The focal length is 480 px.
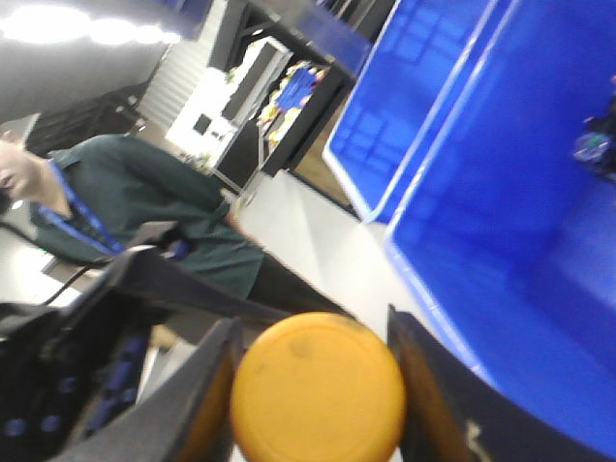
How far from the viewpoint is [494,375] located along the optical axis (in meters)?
0.273

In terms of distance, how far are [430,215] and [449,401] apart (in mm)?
406

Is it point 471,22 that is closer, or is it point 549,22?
point 549,22

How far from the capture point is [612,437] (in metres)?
0.276

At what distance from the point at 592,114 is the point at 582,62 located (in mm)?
50

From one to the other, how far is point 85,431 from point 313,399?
4.50 inches

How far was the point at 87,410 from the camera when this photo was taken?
0.178 m

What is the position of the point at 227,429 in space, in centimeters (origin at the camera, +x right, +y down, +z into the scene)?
(-1.6, 4.0, 9.8)

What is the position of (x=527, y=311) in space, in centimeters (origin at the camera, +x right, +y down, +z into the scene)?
(20.7, 7.6, 45.6)

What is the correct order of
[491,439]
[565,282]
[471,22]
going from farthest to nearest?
[471,22]
[565,282]
[491,439]

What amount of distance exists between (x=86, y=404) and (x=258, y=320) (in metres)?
0.070

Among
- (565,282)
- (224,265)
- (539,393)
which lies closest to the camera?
(539,393)

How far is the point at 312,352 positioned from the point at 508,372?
0.742 ft

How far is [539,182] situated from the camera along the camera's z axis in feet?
1.542

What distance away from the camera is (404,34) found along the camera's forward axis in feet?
2.828

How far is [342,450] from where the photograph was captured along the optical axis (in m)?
0.093

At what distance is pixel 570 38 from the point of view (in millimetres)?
426

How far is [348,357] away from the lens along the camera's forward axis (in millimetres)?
102

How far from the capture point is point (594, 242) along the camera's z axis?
0.443m

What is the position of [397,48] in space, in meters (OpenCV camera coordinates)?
(0.164, -0.333, 0.870)

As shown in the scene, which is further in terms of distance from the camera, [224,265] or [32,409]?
[224,265]

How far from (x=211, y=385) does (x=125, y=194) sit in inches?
50.23

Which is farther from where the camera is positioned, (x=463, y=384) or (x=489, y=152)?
(x=489, y=152)
